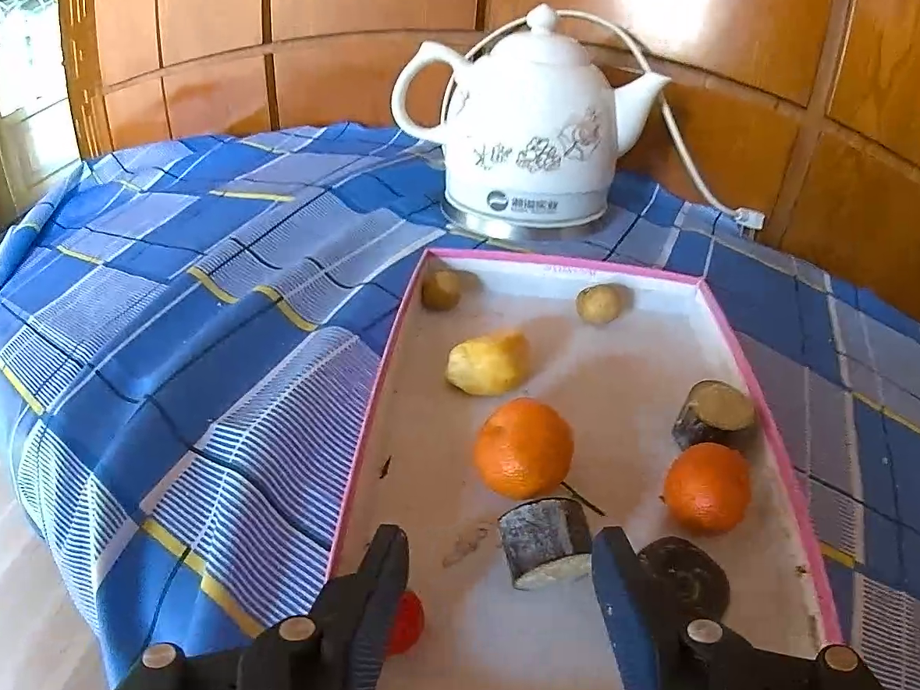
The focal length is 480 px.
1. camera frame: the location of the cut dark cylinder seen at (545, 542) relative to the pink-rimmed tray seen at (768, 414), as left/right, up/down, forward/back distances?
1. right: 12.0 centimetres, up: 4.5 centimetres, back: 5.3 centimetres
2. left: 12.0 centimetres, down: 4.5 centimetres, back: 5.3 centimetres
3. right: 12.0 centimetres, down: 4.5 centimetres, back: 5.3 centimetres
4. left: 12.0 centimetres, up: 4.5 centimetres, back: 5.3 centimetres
2. left: 12.0 centimetres, down: 4.5 centimetres, back: 5.3 centimetres
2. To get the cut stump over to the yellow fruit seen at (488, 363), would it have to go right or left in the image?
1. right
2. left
2. left
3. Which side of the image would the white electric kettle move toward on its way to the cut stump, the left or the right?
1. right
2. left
1. right
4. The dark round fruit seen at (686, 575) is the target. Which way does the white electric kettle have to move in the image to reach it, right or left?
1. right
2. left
1. right
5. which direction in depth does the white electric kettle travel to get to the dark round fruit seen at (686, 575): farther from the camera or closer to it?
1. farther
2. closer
2. closer
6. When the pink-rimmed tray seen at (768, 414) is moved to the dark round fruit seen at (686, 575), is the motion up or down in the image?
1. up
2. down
2. down
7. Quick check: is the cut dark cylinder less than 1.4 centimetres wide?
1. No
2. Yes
1. No
